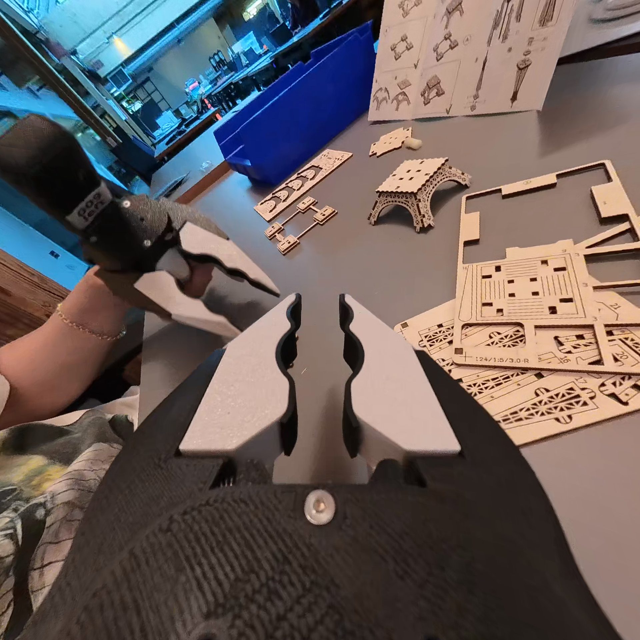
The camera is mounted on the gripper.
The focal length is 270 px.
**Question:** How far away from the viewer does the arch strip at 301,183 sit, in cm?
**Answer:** 43.2 centimeters.

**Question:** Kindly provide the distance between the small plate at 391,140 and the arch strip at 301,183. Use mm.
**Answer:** 145 millimeters.

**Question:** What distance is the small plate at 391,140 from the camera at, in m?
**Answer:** 0.370 meters.

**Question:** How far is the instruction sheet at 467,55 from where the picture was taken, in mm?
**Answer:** 299 millimeters.

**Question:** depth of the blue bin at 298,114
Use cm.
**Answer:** 44.6 centimeters.

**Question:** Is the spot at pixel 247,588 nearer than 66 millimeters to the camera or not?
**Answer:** Yes.

